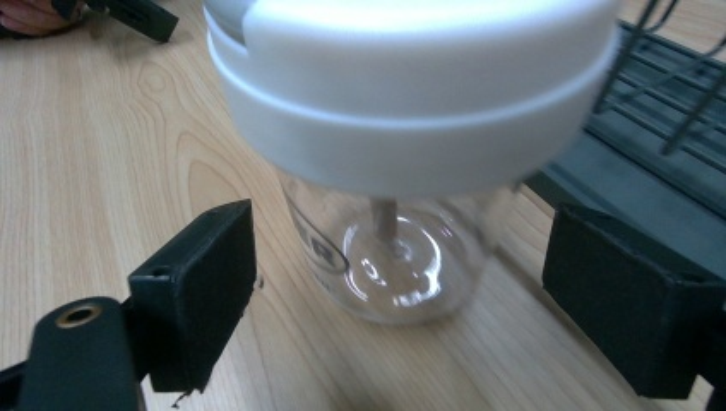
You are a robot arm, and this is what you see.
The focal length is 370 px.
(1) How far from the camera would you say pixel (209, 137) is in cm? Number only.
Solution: 21.2
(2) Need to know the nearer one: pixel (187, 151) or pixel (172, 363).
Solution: pixel (172, 363)
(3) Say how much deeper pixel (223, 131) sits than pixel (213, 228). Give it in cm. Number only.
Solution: 13.9
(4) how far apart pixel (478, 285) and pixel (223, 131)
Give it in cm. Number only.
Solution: 16.2
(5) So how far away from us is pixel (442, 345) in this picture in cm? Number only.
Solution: 13.4
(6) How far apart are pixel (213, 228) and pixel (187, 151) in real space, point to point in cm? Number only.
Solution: 14.9
